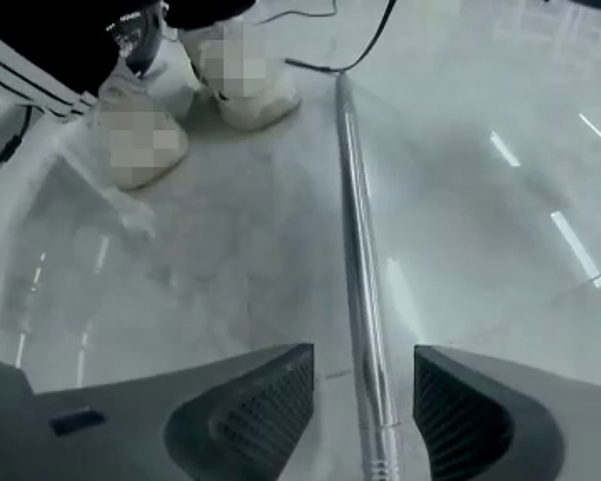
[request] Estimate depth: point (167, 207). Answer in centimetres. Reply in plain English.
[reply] Close to 34.3 centimetres.
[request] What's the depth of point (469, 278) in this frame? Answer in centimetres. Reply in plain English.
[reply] That's 19.9 centimetres.
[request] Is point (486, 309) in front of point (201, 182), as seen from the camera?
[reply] Yes.
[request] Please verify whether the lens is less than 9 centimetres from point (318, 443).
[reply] No.
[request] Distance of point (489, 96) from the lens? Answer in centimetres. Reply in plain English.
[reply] Estimated at 30.5 centimetres.
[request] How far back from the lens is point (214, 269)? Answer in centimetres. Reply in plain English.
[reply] It's 27.6 centimetres away.
